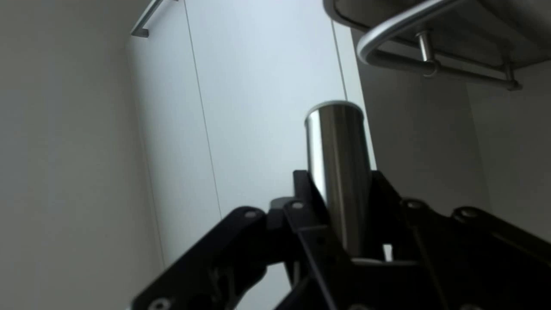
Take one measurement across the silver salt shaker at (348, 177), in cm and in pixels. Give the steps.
True size ~ 2.8 cm
Edge pixels: (313, 183), (371, 174)
Size in pixels = sqrt((371 - 313)**2 + (183 - 174)**2) = 59 px
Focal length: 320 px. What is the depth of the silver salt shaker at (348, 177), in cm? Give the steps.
Distance = focal length * true size / size in pixels = 320 * 2.8 / 59 = 15.2 cm
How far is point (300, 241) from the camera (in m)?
0.097
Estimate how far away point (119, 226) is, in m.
0.758
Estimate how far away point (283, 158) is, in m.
0.423
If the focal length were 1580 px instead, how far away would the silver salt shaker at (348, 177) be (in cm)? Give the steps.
Distance = focal length * true size / size in pixels = 1580 * 2.8 / 59 = 75.0 cm
